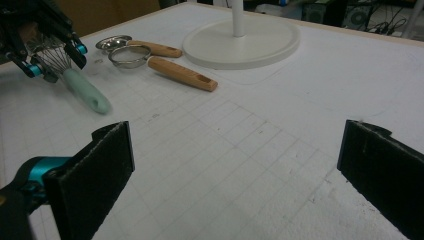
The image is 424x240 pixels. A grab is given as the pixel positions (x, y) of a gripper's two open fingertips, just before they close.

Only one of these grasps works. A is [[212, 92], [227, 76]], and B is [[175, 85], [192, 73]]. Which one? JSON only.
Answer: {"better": "B", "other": "off_balance"}

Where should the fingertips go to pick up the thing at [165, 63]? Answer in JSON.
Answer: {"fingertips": [[169, 89], [188, 67]]}

